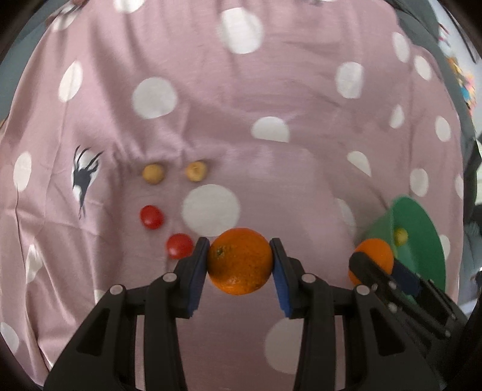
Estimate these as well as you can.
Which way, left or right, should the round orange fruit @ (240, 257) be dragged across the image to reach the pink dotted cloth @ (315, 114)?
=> right
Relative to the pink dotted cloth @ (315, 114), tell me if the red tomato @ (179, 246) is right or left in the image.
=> left
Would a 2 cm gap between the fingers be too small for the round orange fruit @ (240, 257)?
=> Yes
